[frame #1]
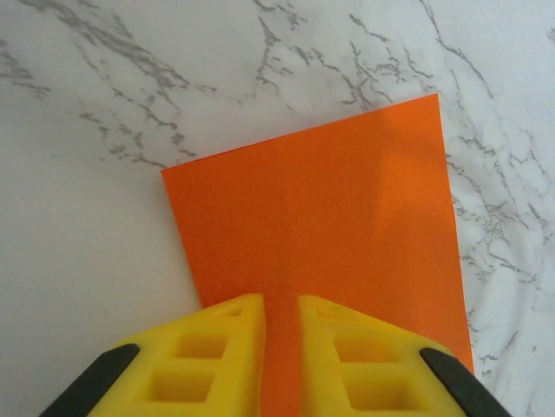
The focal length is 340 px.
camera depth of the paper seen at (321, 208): 10 centimeters
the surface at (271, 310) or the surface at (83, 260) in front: the surface at (83, 260)
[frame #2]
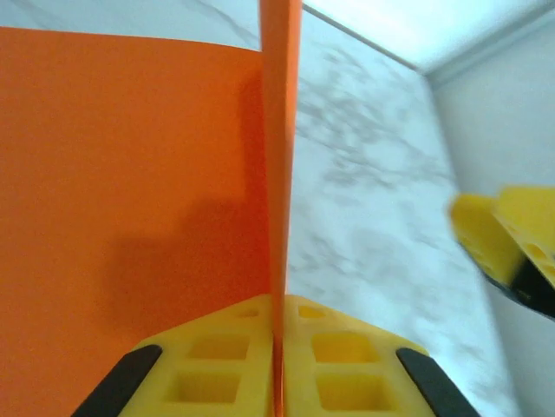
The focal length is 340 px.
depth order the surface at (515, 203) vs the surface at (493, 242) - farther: the surface at (493, 242)
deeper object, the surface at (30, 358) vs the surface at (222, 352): the surface at (30, 358)
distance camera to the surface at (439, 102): 72 centimeters
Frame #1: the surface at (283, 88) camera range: 9 centimeters
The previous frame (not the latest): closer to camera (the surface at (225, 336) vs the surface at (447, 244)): the surface at (225, 336)
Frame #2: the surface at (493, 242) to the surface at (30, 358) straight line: 28 centimeters
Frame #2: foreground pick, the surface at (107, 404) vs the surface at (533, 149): the surface at (107, 404)
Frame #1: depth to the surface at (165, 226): 8 centimeters
